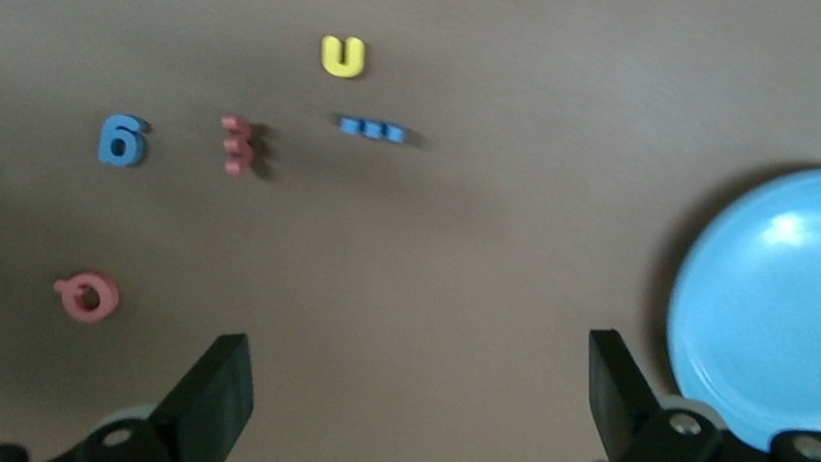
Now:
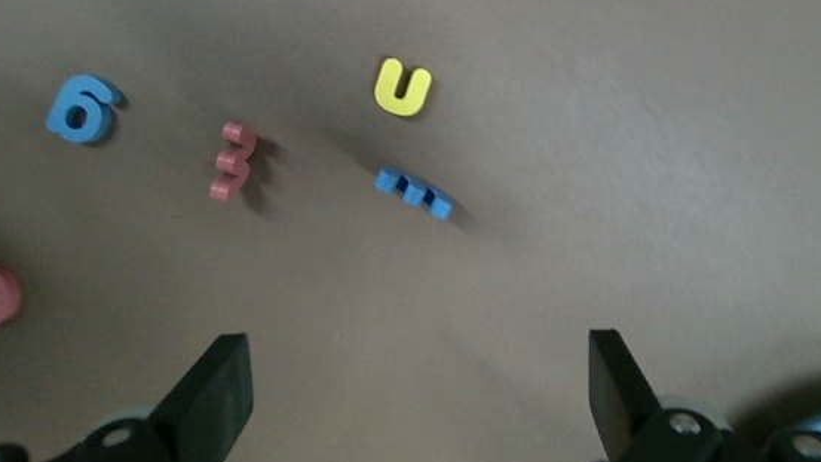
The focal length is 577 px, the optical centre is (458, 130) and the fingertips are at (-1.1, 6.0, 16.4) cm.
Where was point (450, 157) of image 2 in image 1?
[394, 96]
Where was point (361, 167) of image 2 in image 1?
[330, 123]
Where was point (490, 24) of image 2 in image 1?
out of view
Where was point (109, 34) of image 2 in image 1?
[123, 81]
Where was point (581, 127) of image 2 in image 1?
[484, 46]
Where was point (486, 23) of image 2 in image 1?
out of view
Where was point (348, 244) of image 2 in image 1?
[337, 183]
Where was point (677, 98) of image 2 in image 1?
[551, 3]
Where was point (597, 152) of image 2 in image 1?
[503, 61]
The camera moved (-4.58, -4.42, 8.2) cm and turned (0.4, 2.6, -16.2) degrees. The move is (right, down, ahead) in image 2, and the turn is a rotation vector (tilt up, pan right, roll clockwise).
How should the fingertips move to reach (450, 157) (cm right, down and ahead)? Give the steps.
Match in image 1: (394, 96)
Lens distortion: small
Corrected for the turn = (394, 96) rotated by (-0.4, -2.6, 16.2) degrees = (379, 80)
Disparity in y = 80 - 157 = -77 px
Pixels from centre = 80 - 130 = -50 px
Depth = (focal length · move down - pixels from centre · move ahead) / disparity = (577 · (-4.42) - (-50) · 8.2) / (-77) = (-2550.34 - (-410)) / (-77) = -2140.34 / (-77) = 27.8 cm
Right of the camera = (x - centre x) · depth / focal length = (450 - 458) · 27.8 / 577 = -0.4 cm
Down from the camera = (y - centre y) · depth / focal length = (157 - 130) · 27.8 / 577 = 1.3 cm
Offset = (right, down, depth) - fingertips = (-0.4, 1.3, 27.8) - (-1.1, 6.0, 16.4) = (0.7, -4.7, 11.4) cm
Between the fingers? no
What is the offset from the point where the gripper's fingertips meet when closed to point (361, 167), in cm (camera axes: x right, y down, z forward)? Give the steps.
Match in image 1: (330, 123)
Lens distortion: small
Corrected for the turn = (330, 123) rotated by (-0.4, -2.6, 16.2) degrees = (309, 87)
Disparity in y = 87 - 167 = -80 px
Pixels from centre = 87 - 130 = -43 px
Depth = (focal length · move down - pixels from centre · move ahead) / disparity = (577 · (-4.42) - (-43) · 8.2) / (-80) = (-2550.34 - (-352.6)) / (-80) = -2197.74 / (-80) = 27.5 cm
Right of the camera = (x - centre x) · depth / focal length = (361 - 458) · 27.5 / 577 = -4.6 cm
Down from the camera = (y - centre y) · depth / focal length = (167 - 130) · 27.5 / 577 = 1.8 cm
Offset = (right, down, depth) - fingertips = (-4.6, 1.8, 27.5) - (-1.1, 6.0, 16.4) = (-3.5, -4.2, 11.1) cm
Between the fingers? no
